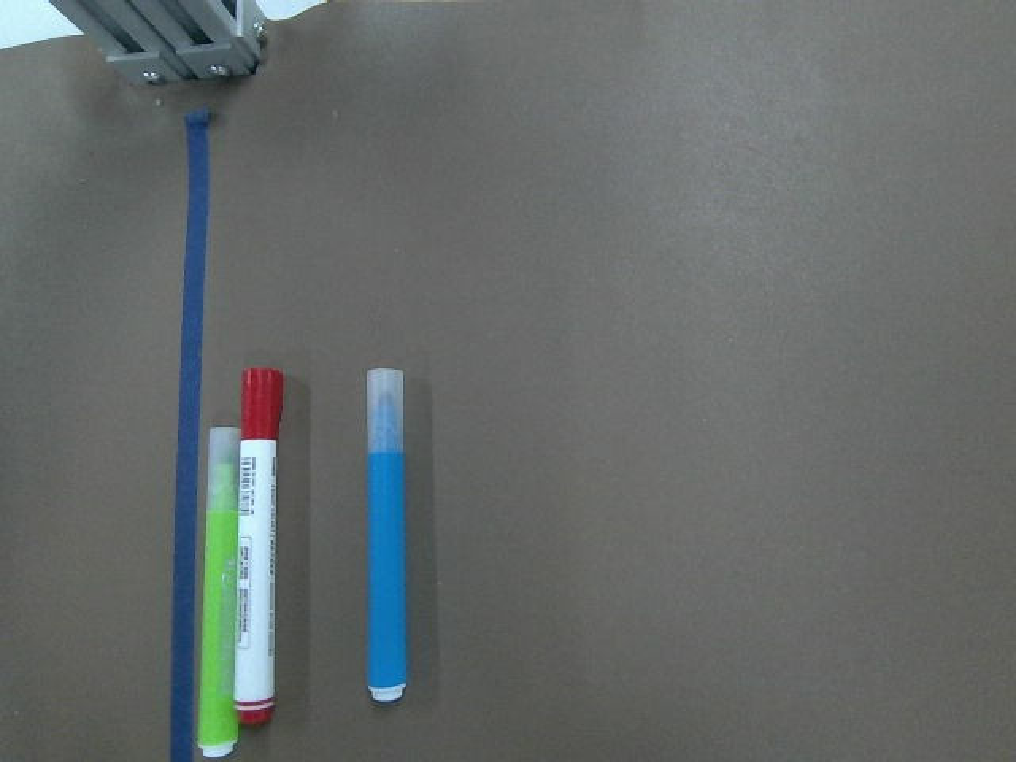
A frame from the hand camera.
- length (the red cap located at (262,381)): 3.0 cm
- width of the red cap located at (262,381): 1.6 cm
- the green pen distance from viewpoint: 29.7 cm
